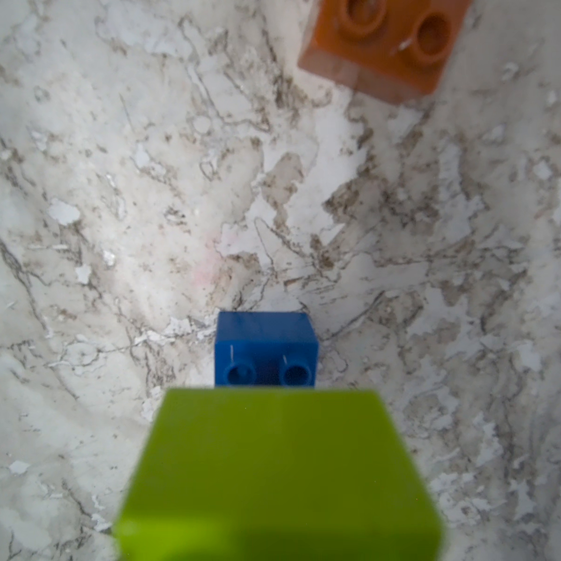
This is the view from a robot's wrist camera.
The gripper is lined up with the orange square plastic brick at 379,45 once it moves 2.7 centimeters right and 10.0 centimeters up.
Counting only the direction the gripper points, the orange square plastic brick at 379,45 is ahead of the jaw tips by 2.2 centimeters.
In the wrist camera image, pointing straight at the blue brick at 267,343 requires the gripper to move up.
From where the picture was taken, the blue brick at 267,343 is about 9.4 centimeters away.
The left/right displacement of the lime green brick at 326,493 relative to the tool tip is 1.0 centimeters right.
